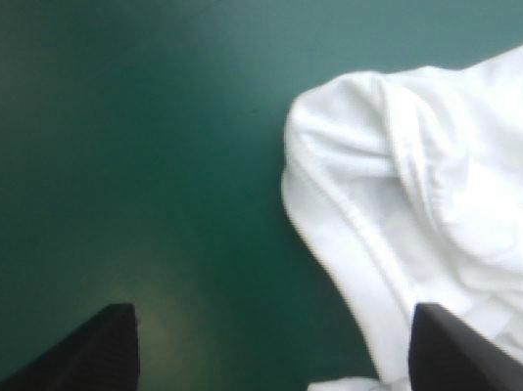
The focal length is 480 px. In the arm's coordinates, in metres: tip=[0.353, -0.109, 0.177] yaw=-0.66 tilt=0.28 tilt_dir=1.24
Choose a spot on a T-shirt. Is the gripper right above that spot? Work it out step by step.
T-shirt: at (472, 176)
Where the gripper would land: (295, 261)
Gap right in the image ≈ 0.071 m
Gap up in the image ≈ 0.035 m
Image right, in the arm's axes = (cos(yaw), sin(yaw)) = (cos(-0.66), sin(-0.66)) = (0.790, -0.613)
Image up, in the arm's axes = (-sin(yaw), cos(yaw)) = (0.613, 0.790)
Move = gap right × image right + gap up × image up = 0.071 × (0.790, -0.613) + 0.035 × (0.613, 0.790) = (0.078, -0.016) m
New position = tip + move = (0.353, -0.109) + (0.078, -0.016) = (0.431, -0.125) m
Length of the move = √(0.078² + (-0.016)²) = 0.080 m
Lined up (within 0.02 m)? 0.080 ≥ 0.02, so no
